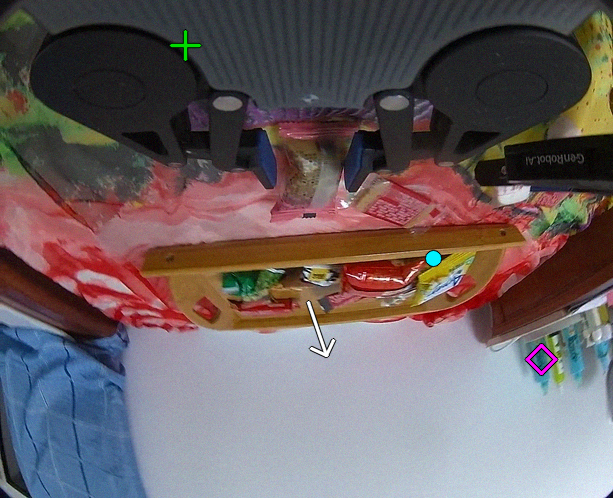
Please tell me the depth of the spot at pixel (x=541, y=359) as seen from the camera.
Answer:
Approximately 57.6 cm
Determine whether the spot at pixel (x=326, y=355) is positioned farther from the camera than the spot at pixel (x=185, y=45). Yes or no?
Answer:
Yes
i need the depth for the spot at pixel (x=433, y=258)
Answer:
Approximately 26.2 cm
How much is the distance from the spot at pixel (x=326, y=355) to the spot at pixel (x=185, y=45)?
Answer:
Approximately 67.3 cm
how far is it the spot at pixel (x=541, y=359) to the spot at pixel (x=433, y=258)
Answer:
Approximately 69.1 cm
